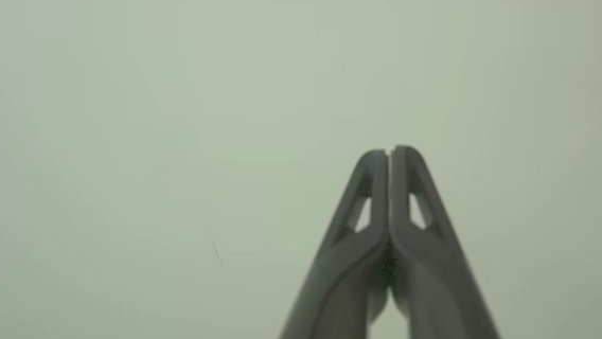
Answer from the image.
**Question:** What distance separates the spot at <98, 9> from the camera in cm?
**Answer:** 73.6

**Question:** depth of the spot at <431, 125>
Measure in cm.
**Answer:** 75.5

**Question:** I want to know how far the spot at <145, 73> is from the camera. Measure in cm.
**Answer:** 77.6

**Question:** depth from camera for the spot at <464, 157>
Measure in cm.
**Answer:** 77.2

